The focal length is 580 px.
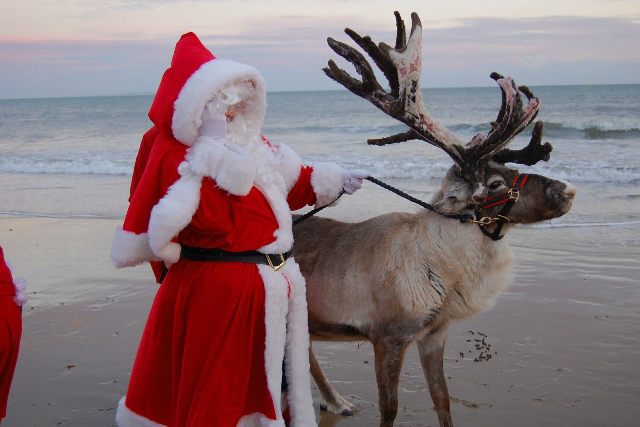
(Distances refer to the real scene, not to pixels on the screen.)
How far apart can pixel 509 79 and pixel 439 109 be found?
4142cm

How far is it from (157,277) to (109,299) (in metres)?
3.29

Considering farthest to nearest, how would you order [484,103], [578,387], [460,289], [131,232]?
[484,103]
[578,387]
[460,289]
[131,232]

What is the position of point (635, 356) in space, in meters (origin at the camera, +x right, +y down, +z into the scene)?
(2.59, 1.17, 4.78)

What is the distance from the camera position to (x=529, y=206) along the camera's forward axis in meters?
3.48

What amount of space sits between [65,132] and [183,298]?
34982mm

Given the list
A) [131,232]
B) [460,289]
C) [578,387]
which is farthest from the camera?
[578,387]

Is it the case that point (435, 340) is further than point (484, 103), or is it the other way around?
point (484, 103)

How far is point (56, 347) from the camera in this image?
5105 mm

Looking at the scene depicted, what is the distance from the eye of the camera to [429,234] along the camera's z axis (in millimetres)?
3594

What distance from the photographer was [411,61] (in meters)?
3.70

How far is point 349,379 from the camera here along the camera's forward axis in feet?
15.3

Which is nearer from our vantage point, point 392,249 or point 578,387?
point 392,249

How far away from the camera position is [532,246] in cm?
789

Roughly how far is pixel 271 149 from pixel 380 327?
1.25 meters

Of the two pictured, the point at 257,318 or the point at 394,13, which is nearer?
the point at 257,318

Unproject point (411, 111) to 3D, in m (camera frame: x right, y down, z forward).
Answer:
(0.58, -0.65, 3.71)

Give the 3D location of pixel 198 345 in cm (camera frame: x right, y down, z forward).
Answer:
(-59, 63, 280)

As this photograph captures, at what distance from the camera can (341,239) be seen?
3852 mm

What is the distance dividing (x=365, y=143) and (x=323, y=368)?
18674 mm

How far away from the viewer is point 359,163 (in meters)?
17.1

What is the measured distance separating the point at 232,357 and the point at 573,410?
259cm

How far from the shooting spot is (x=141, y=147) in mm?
3152
